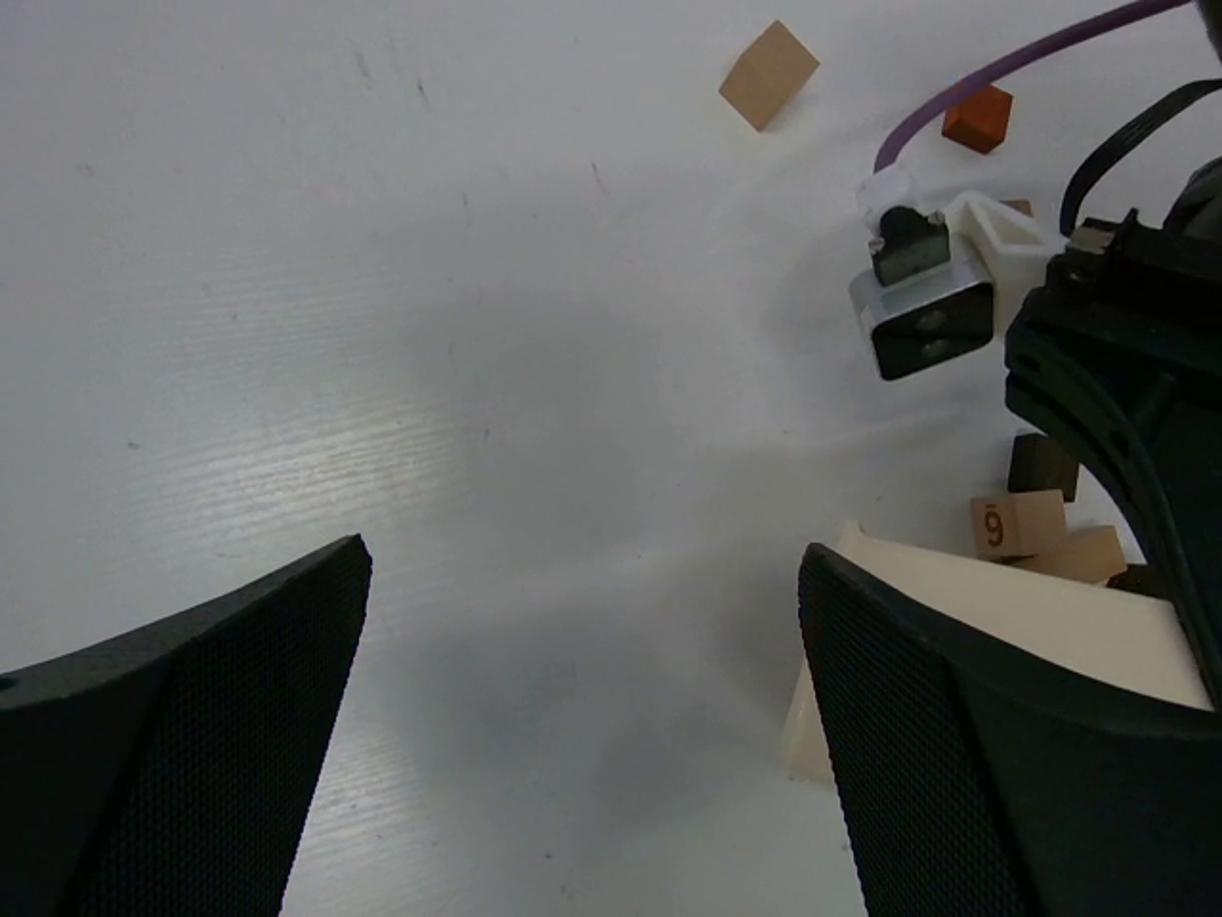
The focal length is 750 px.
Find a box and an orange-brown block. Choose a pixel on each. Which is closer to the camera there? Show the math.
Box: pixel (993, 640), depth ≈ 9.3 cm
Orange-brown block: pixel (974, 119), depth ≈ 39.2 cm
Depths: 9.3 < 39.2
Answer: box
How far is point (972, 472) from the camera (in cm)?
38.4
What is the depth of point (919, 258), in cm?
24.2
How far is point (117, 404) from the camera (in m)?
0.298
